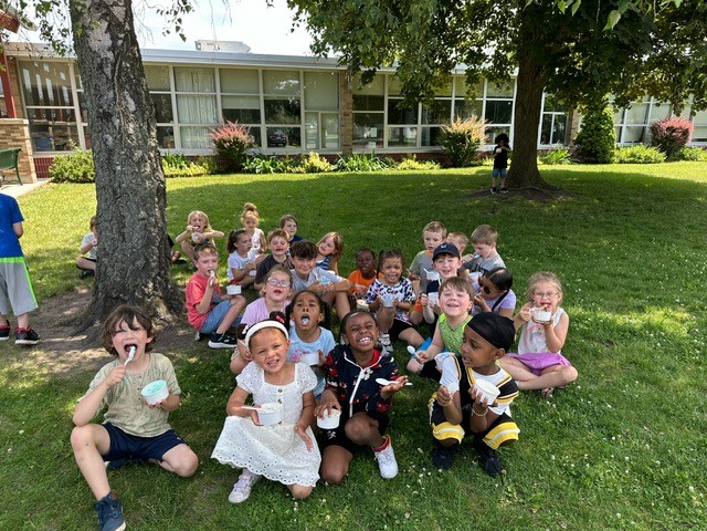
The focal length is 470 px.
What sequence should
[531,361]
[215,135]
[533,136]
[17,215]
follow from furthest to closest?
[215,135] > [533,136] > [17,215] > [531,361]

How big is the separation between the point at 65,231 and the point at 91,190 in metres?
4.44

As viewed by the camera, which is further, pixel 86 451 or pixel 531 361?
pixel 531 361

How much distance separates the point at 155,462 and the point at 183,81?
16.3m

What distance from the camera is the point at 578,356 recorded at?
406cm

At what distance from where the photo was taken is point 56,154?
585 inches

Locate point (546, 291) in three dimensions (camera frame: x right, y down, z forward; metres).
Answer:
(1.38, 0.19, 3.36)

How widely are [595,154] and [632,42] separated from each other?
14552 millimetres

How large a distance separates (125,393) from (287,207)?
752 centimetres

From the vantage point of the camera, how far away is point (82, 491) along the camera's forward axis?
2670 millimetres

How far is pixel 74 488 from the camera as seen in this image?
8.84 ft

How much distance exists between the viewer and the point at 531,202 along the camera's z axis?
32.9ft

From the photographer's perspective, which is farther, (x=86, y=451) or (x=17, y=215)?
(x=17, y=215)

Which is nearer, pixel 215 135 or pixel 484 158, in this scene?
pixel 215 135

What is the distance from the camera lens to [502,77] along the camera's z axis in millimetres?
12633

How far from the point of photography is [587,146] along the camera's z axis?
1919 centimetres

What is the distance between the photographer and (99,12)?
160 inches

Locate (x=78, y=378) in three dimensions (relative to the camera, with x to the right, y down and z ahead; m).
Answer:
(-2.23, 0.92, 3.80)

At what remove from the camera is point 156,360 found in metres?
2.85

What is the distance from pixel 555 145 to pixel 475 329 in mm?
21085

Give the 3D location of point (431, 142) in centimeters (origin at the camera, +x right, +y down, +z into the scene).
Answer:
(324, -513, 1947)

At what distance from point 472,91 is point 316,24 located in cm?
919

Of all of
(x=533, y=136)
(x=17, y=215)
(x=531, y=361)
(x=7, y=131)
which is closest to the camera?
(x=531, y=361)
